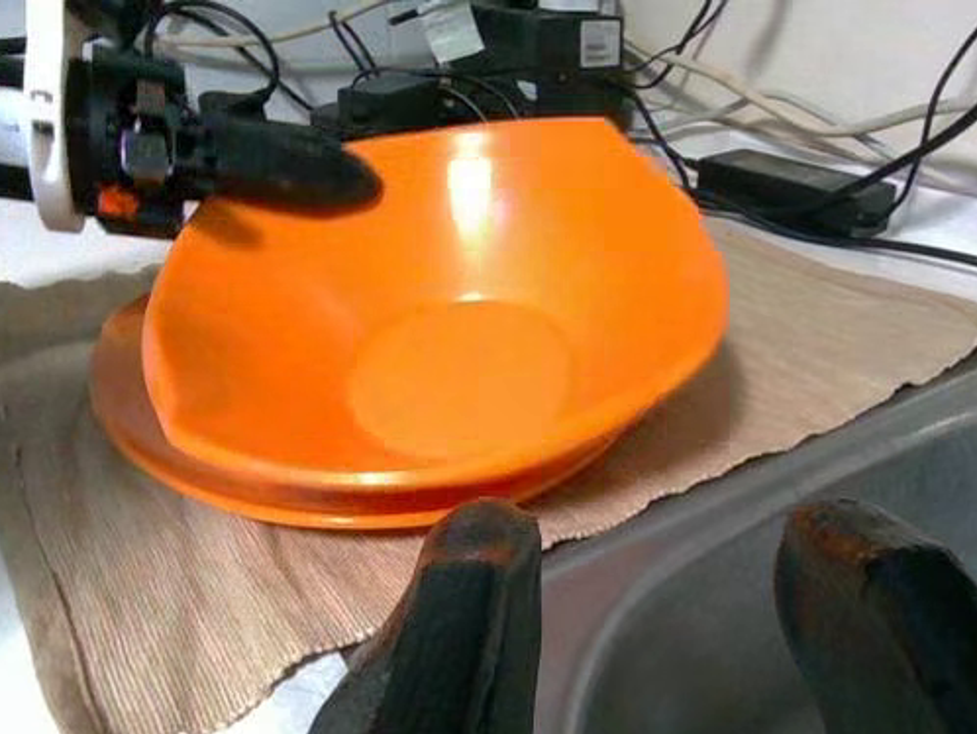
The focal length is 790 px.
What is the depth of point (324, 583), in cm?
22.6
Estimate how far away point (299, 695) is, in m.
0.20
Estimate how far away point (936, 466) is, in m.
0.34
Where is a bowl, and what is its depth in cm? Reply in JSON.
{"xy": [448, 297], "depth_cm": 34.9}
